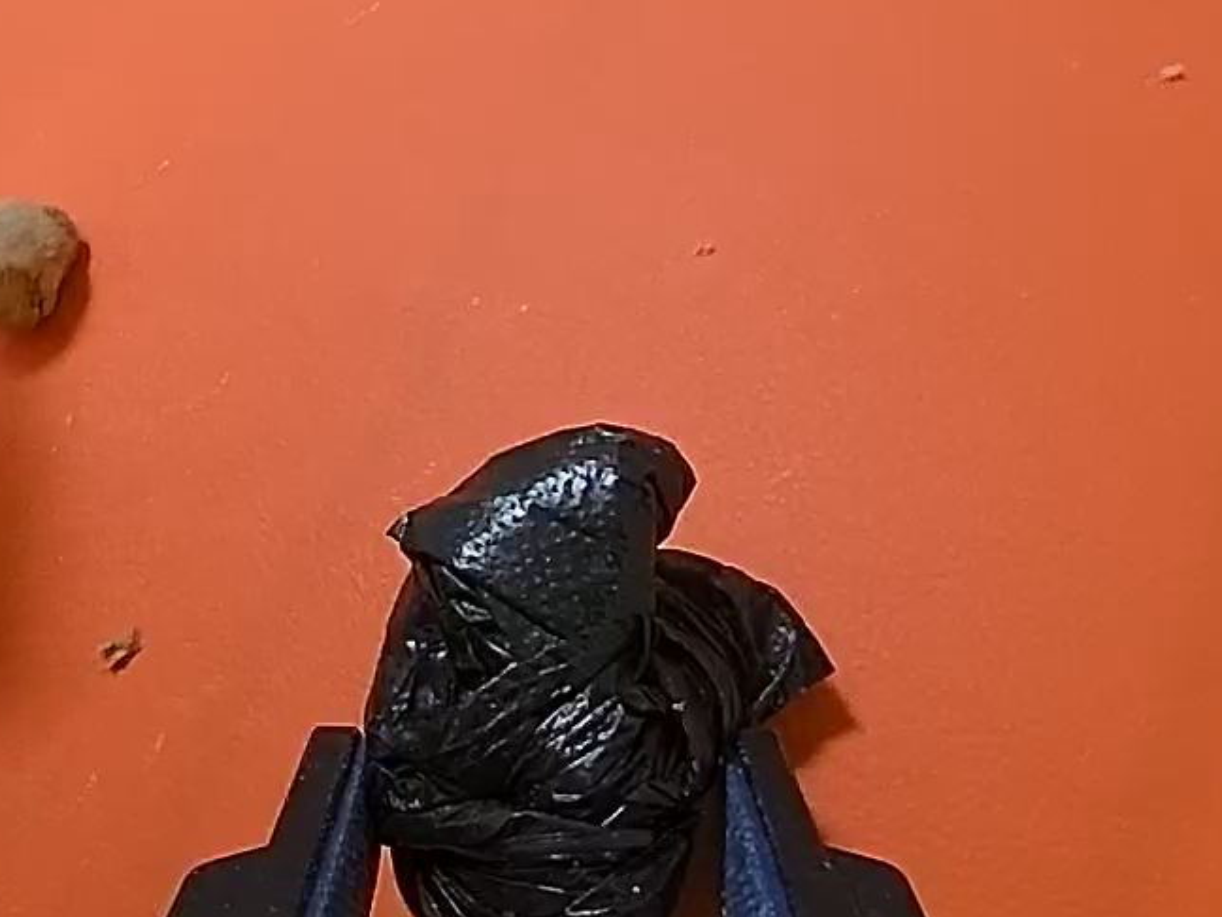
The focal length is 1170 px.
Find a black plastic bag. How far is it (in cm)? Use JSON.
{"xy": [561, 693], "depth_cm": 11.4}
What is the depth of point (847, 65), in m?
0.17
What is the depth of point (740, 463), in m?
0.15
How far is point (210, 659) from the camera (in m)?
0.17
